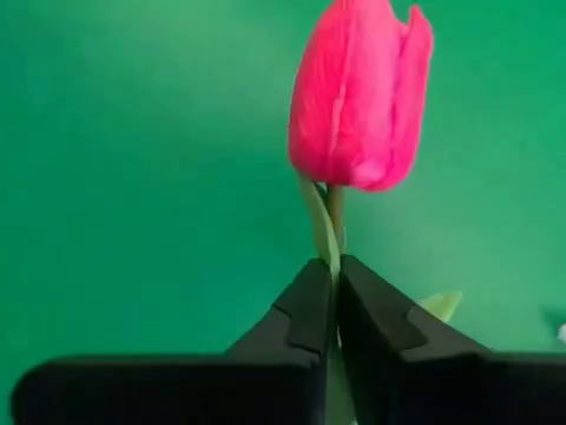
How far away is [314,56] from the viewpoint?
91 millimetres

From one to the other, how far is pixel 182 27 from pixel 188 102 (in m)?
0.035

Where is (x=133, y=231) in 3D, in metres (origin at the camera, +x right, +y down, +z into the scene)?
(-0.074, 0.010, 0.192)

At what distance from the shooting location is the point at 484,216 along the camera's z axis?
0.196 meters

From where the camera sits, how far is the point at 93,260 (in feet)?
0.634

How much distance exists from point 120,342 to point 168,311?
0.099 ft

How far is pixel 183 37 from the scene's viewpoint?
184 mm

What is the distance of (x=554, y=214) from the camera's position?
0.197 meters

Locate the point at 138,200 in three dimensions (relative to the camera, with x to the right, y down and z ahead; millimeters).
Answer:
(-71, -6, 191)

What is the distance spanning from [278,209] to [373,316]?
12.5 centimetres

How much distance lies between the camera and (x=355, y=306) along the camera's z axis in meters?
0.080

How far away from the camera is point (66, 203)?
190 mm

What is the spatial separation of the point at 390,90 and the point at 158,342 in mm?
172

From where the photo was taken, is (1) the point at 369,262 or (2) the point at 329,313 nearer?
(2) the point at 329,313

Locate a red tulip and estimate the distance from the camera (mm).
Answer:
[360,96], 87 mm

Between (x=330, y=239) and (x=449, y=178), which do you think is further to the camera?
(x=449, y=178)

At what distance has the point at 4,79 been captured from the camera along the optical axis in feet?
0.603

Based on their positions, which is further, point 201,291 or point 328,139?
point 201,291
